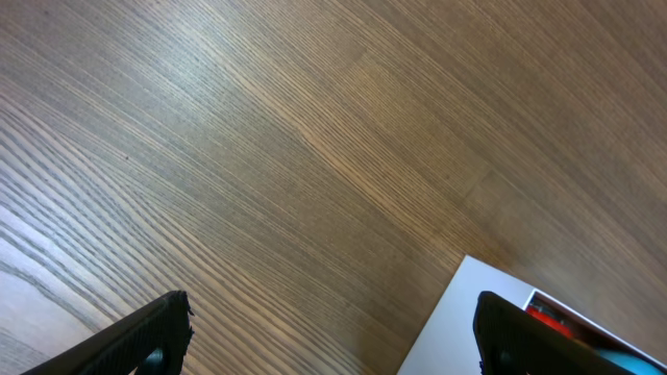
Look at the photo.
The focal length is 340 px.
The range from the camera to the point at (x=70, y=258) is 27.3 centimeters.
Between the point at (x=140, y=329) and the point at (x=423, y=21), the more distant from the lens is the point at (x=423, y=21).
Measured from the camera, the closer of the point at (x=429, y=209) and the point at (x=508, y=305) is the point at (x=508, y=305).
From where the picture was taken, the point at (x=556, y=49) is about 33.2 centimeters away.
